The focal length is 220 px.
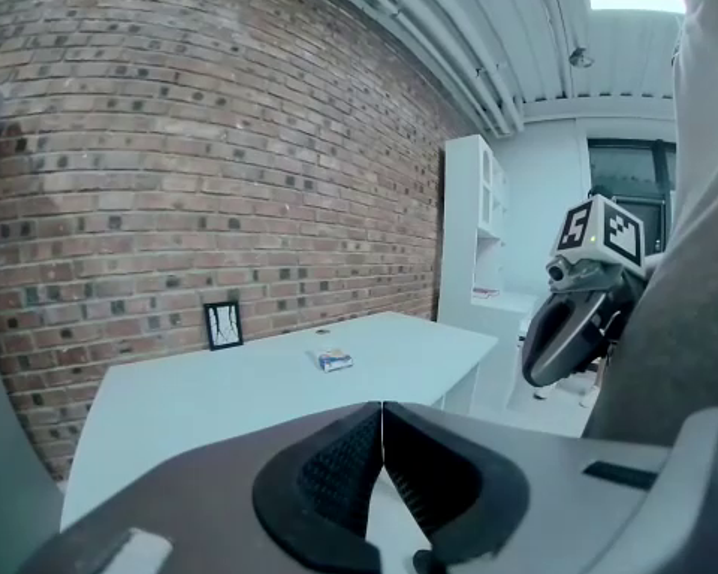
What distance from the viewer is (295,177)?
819mm

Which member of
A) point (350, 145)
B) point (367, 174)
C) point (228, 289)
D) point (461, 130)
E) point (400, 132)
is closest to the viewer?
point (228, 289)

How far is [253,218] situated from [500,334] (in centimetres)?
147.1

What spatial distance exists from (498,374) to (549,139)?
8.268 feet

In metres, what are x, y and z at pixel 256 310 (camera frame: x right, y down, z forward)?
(-0.372, 0.083, 0.786)

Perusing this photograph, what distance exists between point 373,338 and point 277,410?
0.479m

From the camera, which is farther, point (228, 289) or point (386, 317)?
point (386, 317)

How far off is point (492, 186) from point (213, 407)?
2071mm

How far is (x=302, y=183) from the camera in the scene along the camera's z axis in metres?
0.843

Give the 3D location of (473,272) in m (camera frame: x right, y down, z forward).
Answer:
(0.753, -0.096, 1.380)

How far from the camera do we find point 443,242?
152.8 cm

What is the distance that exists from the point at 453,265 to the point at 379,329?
2.781 ft

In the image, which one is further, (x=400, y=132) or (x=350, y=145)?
(x=400, y=132)

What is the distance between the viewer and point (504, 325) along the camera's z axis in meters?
1.242

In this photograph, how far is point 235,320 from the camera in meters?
0.716

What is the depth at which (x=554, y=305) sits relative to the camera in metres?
0.196

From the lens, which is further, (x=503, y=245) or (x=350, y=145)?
(x=503, y=245)

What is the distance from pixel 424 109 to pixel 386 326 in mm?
1504

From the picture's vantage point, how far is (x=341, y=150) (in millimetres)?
938

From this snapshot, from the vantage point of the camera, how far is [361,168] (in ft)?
3.375

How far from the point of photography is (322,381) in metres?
0.534

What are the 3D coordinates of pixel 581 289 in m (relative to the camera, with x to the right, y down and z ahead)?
(0.217, 0.002, 0.163)

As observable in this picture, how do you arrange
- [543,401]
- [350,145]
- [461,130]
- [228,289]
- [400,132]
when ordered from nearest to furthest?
[228,289], [350,145], [400,132], [543,401], [461,130]
